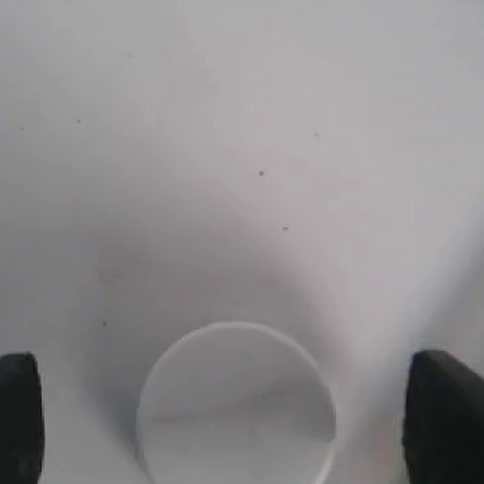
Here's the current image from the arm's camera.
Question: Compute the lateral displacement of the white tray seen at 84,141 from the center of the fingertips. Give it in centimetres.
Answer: 3.6 to the left

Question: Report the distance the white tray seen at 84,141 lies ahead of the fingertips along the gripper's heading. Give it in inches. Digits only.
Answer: 2.6

